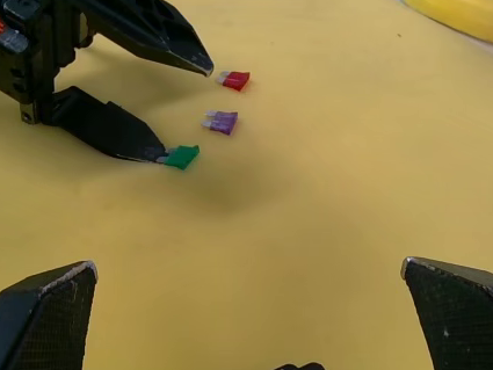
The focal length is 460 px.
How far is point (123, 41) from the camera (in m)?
0.195
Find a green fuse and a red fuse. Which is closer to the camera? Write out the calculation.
Green fuse: at (180, 157), depth ≈ 24.4 cm
Red fuse: at (234, 80), depth ≈ 30.0 cm
Compare the depths: 24.4 < 30.0
Closer: green fuse
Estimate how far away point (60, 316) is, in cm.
8.2
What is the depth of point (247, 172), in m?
0.241
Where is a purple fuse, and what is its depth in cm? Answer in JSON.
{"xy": [222, 122], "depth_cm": 26.7}
